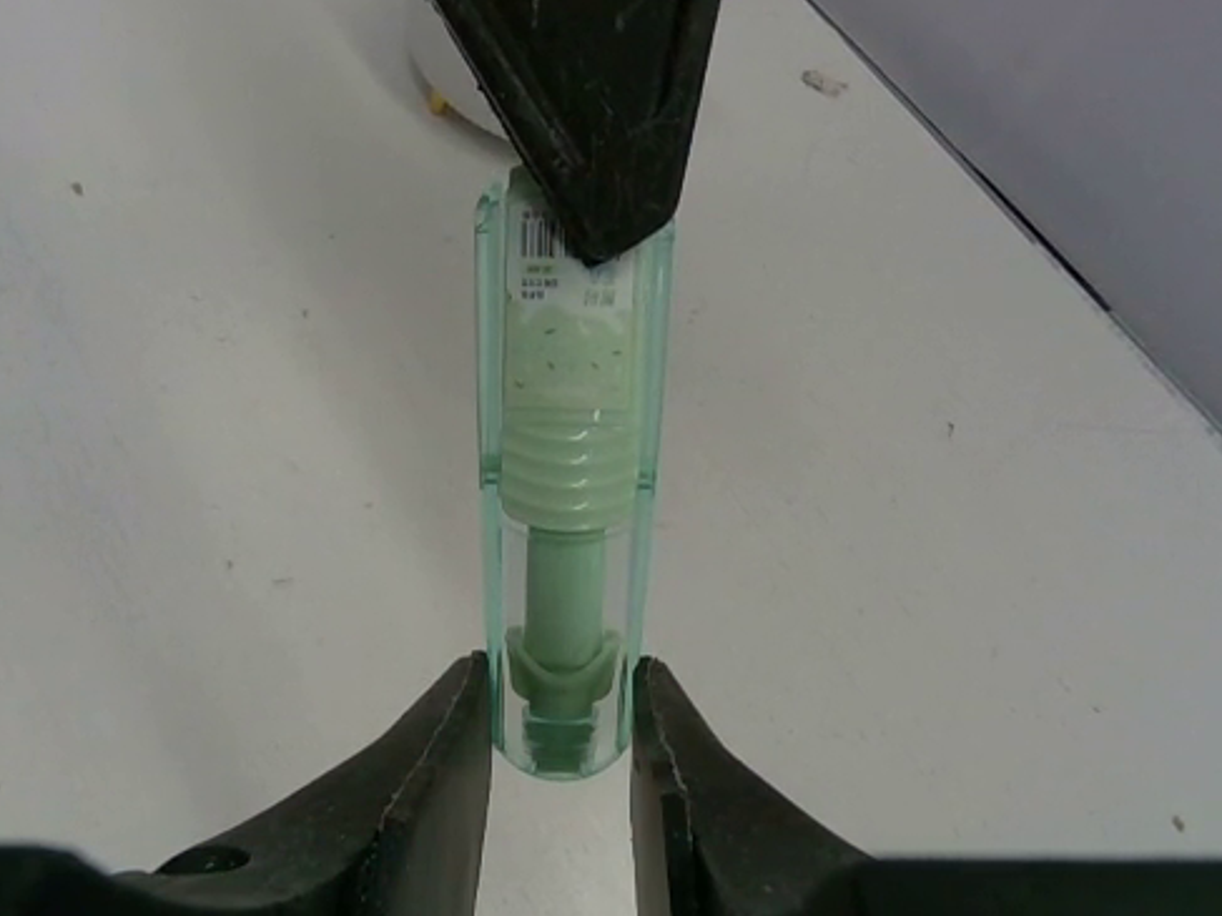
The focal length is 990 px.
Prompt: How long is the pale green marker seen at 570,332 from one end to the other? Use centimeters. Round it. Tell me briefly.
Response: Around 7 cm long.

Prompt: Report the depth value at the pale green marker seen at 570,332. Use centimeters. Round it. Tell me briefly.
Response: Estimated at 13 cm.

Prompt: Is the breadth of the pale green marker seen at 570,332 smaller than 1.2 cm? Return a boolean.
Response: False

